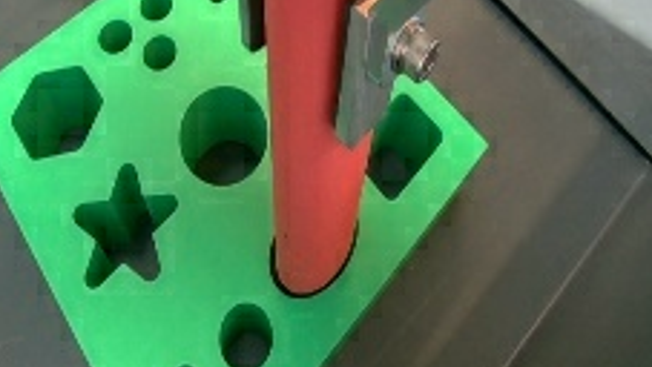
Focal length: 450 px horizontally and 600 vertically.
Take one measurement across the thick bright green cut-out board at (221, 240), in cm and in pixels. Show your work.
Real size ≈ 23.7 cm
Opposite edges: (7, 70), (344, 338)
Apparent size = sqrt((344 - 7)^2 + (338 - 70)^2) = 431 px
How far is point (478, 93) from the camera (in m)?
0.347
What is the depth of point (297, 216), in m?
0.193
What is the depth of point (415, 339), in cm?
27.6
